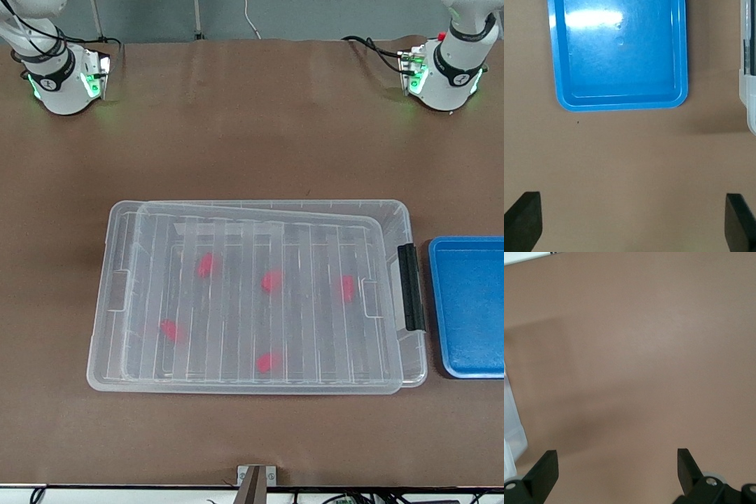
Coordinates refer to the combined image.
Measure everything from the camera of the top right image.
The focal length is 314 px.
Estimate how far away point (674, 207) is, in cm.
69.4
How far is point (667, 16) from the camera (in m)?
0.625
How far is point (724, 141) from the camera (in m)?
0.667
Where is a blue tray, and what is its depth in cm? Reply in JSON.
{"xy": [562, 18], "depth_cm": 62.1}
